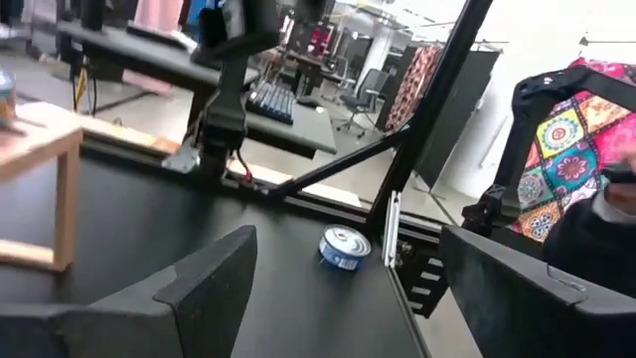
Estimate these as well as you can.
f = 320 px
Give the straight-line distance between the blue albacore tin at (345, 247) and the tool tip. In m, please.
0.436
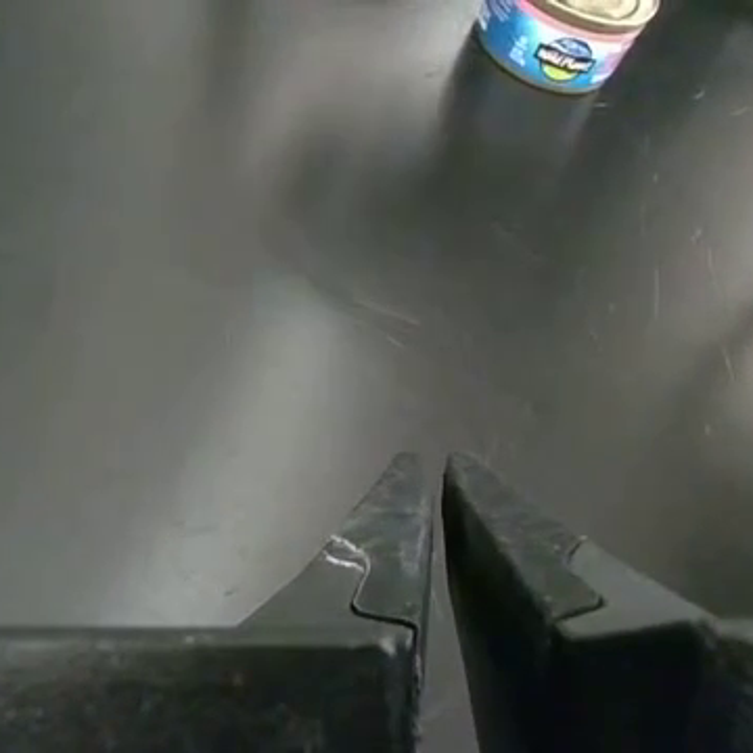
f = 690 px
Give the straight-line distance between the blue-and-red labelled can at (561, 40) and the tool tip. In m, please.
0.295
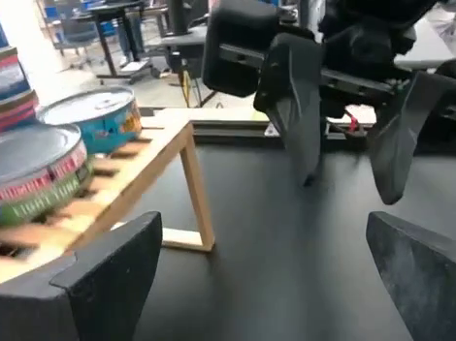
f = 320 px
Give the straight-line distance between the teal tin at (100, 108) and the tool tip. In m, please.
0.220
